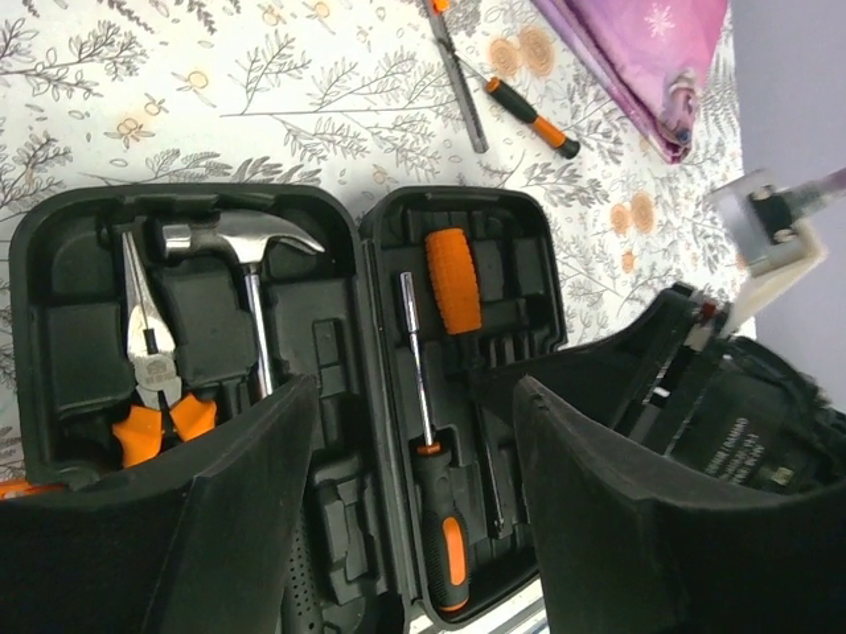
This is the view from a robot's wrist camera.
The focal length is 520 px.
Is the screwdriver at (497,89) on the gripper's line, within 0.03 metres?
nope
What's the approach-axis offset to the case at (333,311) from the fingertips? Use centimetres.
8.9 centimetres
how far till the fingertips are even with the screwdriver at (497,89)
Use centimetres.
27.3 centimetres
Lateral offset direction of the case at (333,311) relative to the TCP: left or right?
left
